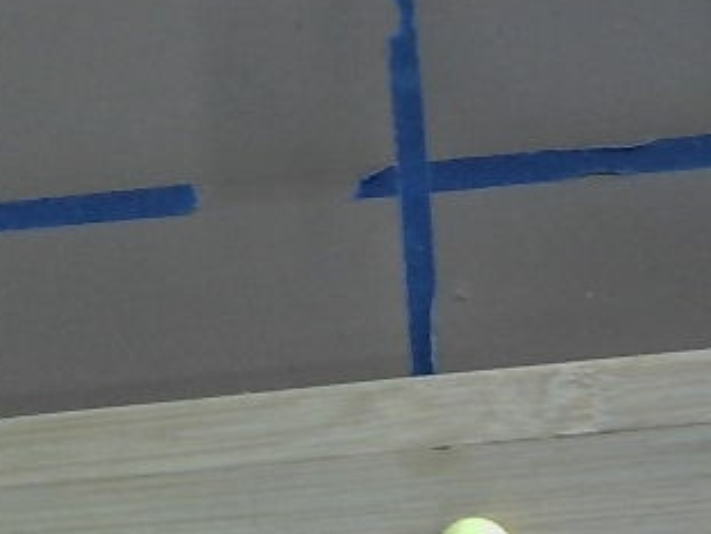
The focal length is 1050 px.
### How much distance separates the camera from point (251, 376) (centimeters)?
I'd say 34.2 cm.

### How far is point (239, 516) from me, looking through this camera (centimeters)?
Roughly 32.5 cm.

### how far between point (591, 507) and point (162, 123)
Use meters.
Somewhere around 0.181 m.

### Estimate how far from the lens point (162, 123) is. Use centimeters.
35.0 cm from the camera.

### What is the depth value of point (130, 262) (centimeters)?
The depth is 35.4 cm.

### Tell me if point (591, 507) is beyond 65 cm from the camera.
No.

